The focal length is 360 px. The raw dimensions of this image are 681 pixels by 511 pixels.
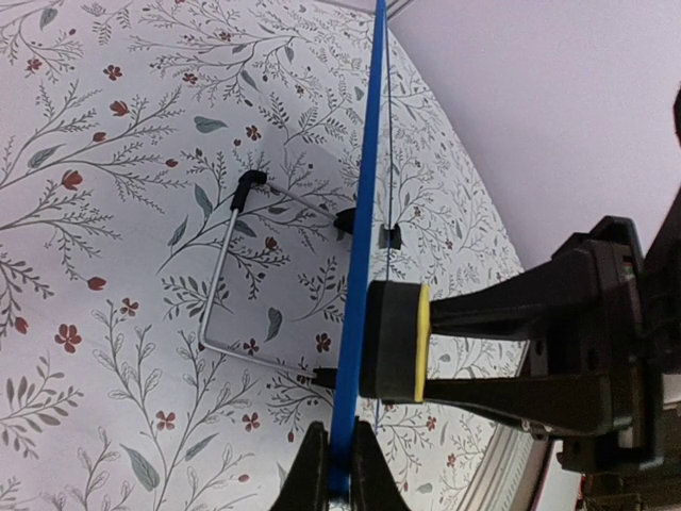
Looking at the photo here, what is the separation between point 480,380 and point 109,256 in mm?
221

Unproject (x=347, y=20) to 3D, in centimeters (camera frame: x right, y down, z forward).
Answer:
(1.7, -40.0, 54.5)

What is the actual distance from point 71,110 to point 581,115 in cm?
76.8

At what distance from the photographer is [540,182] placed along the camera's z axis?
659mm

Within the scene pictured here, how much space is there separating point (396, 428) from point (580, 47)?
71.0 cm

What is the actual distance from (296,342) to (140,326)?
0.122 m

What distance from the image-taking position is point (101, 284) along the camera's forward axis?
195 mm

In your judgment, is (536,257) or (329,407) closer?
(329,407)

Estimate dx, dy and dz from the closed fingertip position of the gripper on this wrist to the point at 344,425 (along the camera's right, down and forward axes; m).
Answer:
(0.001, -0.009, -0.012)

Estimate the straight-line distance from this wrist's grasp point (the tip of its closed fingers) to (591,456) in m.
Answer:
0.098

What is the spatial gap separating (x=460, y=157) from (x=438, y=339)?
0.384 meters

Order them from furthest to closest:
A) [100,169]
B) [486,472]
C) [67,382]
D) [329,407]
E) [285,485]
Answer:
[486,472]
[329,407]
[100,169]
[67,382]
[285,485]

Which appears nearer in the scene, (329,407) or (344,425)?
(344,425)

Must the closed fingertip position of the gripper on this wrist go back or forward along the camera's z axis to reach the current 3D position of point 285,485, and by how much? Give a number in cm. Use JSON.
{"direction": "back", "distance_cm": 3.1}

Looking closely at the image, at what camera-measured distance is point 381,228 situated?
0.401 meters

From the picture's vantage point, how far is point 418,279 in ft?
1.380

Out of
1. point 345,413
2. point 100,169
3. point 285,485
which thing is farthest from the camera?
point 100,169

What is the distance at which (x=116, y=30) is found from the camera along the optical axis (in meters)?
0.246

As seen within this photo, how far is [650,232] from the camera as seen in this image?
53.5 centimetres

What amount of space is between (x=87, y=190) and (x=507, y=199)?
74.3cm

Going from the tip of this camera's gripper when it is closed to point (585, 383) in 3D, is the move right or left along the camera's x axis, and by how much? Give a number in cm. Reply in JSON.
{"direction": "right", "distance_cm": 8.0}

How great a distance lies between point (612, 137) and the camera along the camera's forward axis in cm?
53.1

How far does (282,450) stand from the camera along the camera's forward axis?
0.240 m

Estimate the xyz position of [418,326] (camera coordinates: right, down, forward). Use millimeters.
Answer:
(24, 23, 105)

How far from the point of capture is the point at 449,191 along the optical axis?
1.835 ft

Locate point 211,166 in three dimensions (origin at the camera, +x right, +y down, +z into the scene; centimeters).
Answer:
(-10.3, -6.9, 27.9)

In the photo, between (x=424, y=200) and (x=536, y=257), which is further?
(x=536, y=257)
